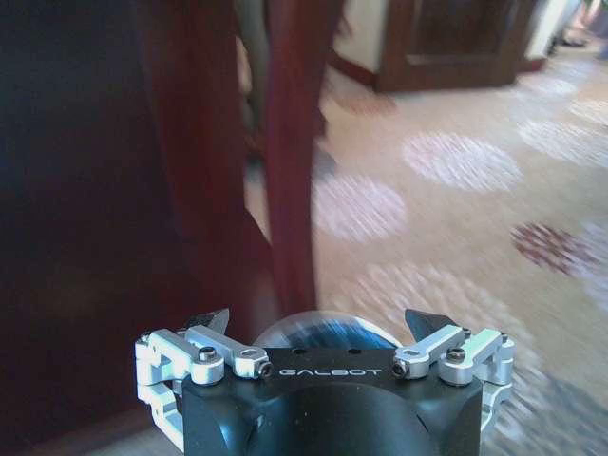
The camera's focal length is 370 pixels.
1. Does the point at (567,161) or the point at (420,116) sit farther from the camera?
point at (420,116)
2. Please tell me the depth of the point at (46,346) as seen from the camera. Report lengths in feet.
2.1
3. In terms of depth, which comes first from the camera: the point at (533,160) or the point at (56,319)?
point at (56,319)
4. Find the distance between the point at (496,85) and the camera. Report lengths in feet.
6.8
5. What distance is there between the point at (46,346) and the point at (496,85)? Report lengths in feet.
7.7
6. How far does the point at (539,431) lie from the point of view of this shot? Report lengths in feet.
2.1
